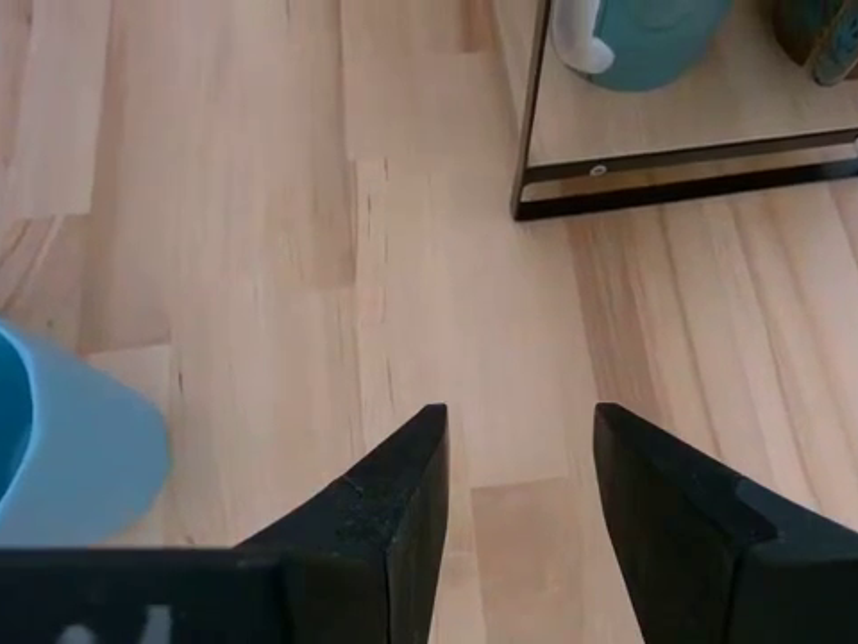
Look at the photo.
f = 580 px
Q1. In gripper coordinates, how is the blue mug seen at [38, 462] offset from the fingertips? Use centimeters. Number only. Count right and down and forward as positive.
A1. (-14.5, +4.5, +5.5)

